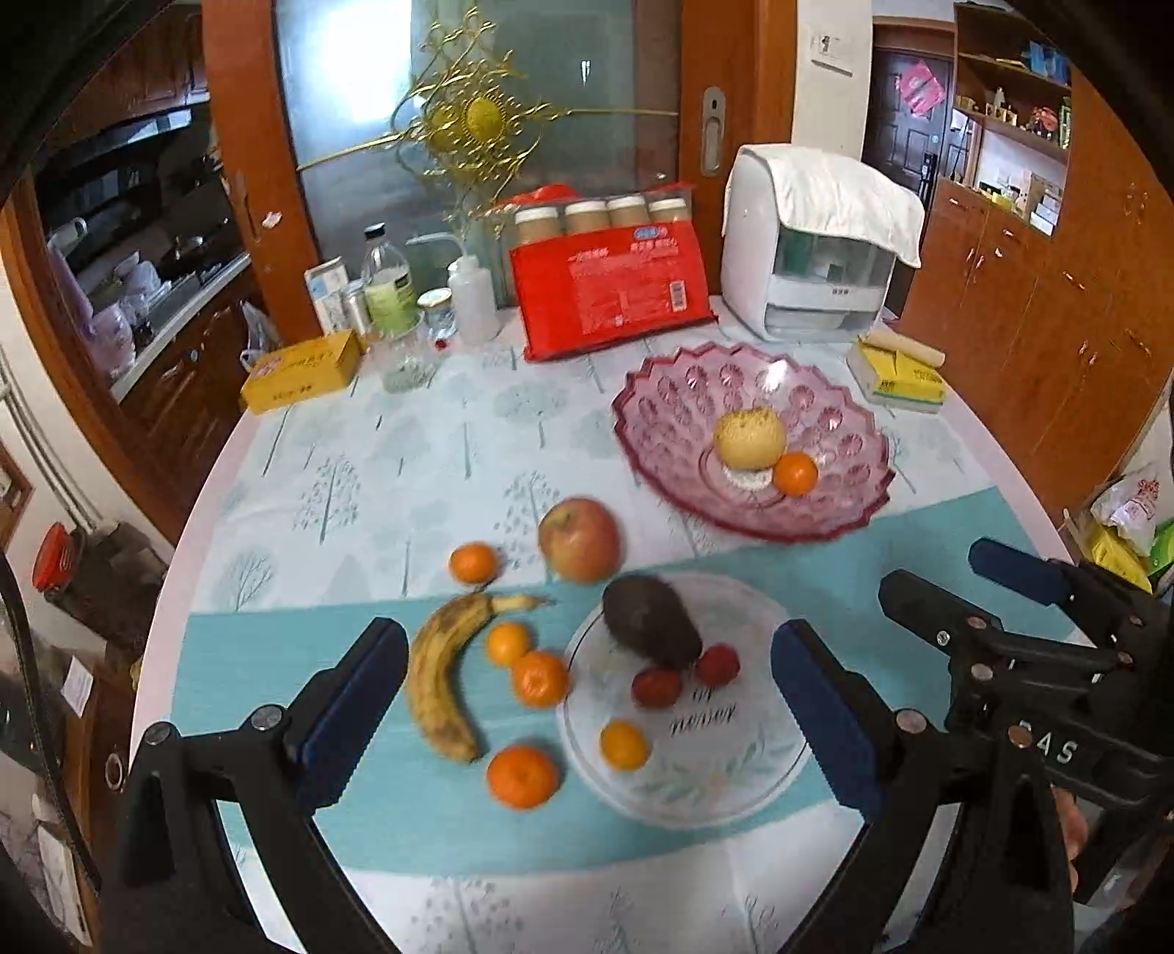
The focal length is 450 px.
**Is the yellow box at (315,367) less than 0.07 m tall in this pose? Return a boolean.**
True

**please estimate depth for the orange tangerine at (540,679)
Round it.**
0.28 m

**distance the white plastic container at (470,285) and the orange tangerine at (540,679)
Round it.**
0.51 m

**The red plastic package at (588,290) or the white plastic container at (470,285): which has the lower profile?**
The white plastic container

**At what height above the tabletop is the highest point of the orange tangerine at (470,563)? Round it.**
0.04 m

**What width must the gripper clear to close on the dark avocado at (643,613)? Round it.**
0.05 m

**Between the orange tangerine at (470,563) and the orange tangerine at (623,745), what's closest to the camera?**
The orange tangerine at (623,745)

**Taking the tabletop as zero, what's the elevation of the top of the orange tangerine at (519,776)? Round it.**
0.04 m

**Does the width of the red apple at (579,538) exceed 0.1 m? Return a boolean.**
False

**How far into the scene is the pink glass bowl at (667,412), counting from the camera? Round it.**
0.46 m

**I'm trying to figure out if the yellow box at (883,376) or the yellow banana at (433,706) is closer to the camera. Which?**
The yellow banana

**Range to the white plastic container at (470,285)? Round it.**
0.56 m

